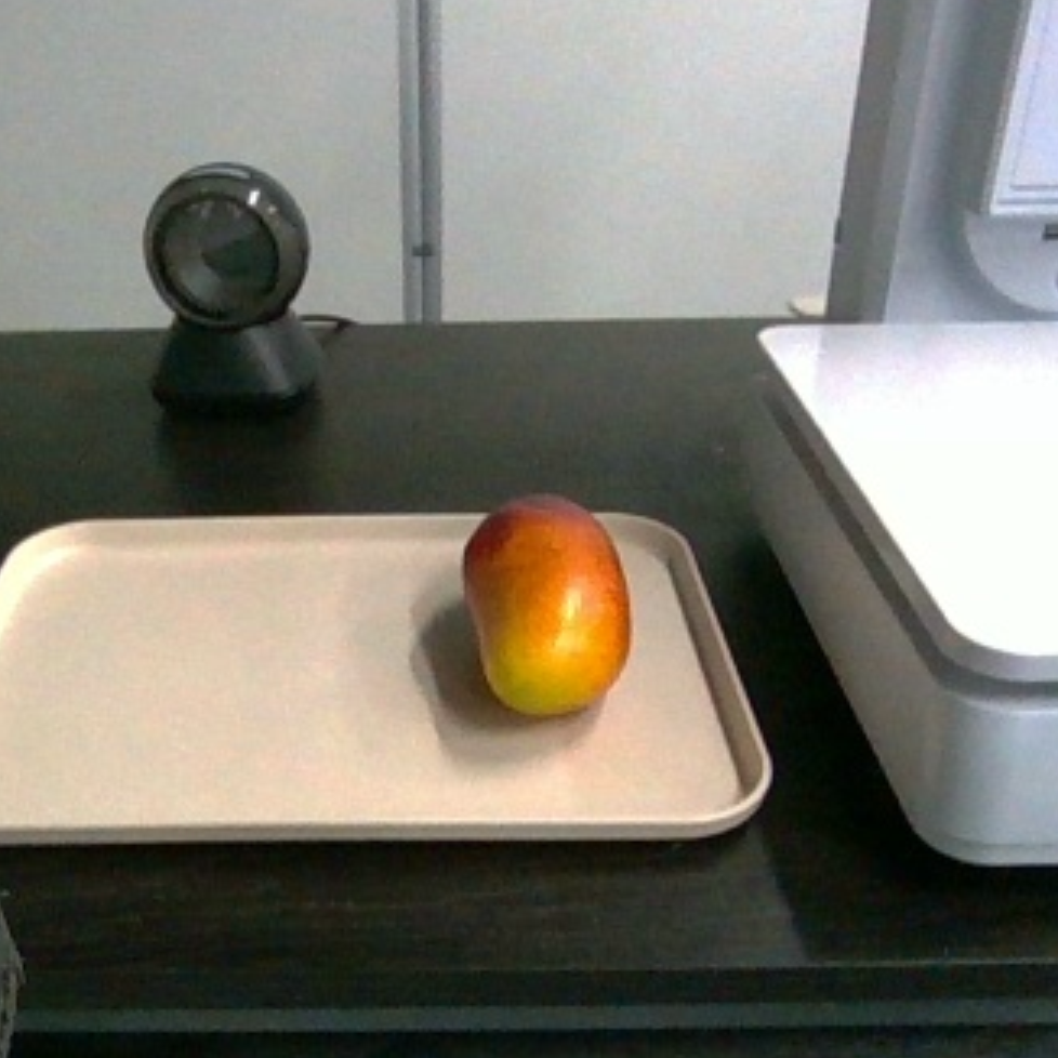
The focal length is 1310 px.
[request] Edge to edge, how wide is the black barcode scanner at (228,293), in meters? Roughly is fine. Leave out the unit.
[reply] 0.08
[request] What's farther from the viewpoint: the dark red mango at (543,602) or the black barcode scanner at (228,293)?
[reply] black barcode scanner
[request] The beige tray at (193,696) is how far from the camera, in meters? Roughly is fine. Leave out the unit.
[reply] 0.50
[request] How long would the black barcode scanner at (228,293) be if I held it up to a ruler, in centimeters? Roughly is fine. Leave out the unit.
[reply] 13
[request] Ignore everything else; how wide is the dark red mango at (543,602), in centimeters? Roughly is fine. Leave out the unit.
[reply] 6
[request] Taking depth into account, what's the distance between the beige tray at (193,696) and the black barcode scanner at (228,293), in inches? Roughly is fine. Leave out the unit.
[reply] 12
